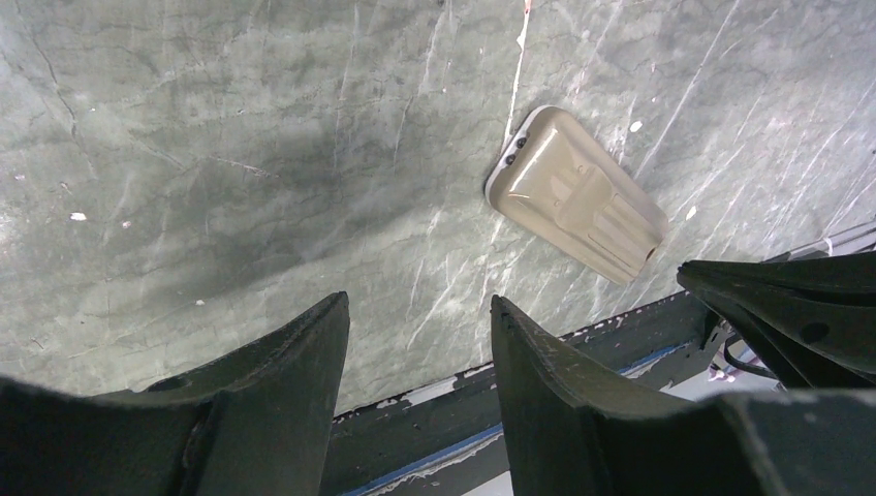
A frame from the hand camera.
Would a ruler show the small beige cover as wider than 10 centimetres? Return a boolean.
False
